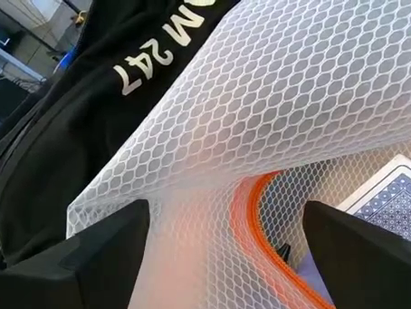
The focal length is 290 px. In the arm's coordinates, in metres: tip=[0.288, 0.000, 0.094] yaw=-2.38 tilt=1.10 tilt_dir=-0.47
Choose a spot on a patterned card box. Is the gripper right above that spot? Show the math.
Patterned card box: at (408, 204)
Going straight down, the gripper lands at: (300, 280)
Error right in the picture ≈ 0.068 m
Error up in the picture ≈ 0.029 m
Picture right, in the arm's axes = (cos(yaw), sin(yaw)) = (cos(-2.38), sin(-2.38)) = (-0.724, -0.690)
Picture up, in the arm's axes = (-sin(yaw), cos(yaw)) = (0.690, -0.724)
Move = error right × picture right + error up × picture up = 0.068 × (-0.724, -0.690) + 0.029 × (0.690, -0.724) = (-0.029, -0.068) m
Target = tip + move = (0.288, 0.000) + (-0.029, -0.068) = (0.259, -0.068) m
Distance to move = √((-0.029)² + (-0.068)²) = 0.074 m
Lined up (within 0.02 m)? 0.074 ≥ 0.02, so no
